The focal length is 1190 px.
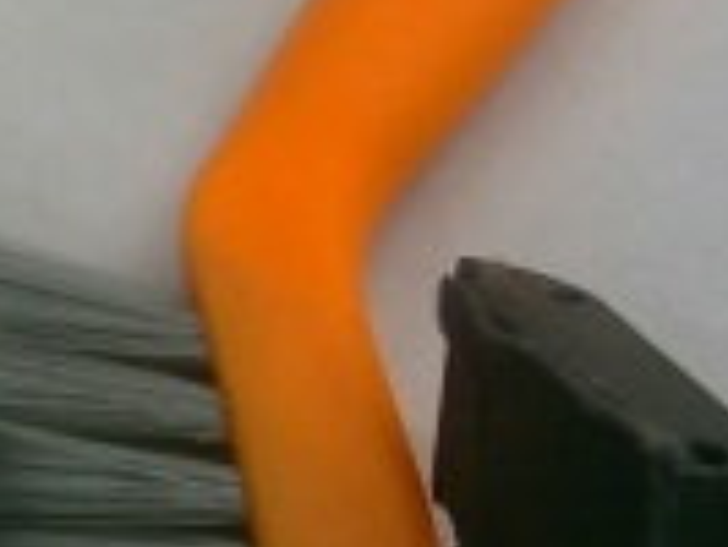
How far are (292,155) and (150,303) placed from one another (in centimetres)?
2.0

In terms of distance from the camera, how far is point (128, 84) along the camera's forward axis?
5.68 inches

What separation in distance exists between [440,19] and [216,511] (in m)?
0.066

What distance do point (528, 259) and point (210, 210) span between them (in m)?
0.039

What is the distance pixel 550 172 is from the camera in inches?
5.65

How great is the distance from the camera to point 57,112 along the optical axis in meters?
0.142

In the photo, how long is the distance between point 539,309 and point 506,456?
0.47 inches

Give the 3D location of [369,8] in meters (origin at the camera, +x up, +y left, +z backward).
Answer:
(0.030, 0.000, -0.140)

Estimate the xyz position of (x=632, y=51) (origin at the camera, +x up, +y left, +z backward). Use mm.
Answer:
(26, -30, -151)

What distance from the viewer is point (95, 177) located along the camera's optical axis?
0.139 meters

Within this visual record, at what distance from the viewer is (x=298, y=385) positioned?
0.105m

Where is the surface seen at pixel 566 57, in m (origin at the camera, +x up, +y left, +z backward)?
(0.026, -0.023, -0.150)

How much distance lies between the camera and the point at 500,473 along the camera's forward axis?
0.298 ft

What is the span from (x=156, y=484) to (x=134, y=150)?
5.1 centimetres

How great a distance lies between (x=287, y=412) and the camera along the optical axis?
0.339 feet

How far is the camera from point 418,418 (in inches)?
4.50

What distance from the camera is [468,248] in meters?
0.139

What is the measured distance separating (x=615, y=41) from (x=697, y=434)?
0.084m
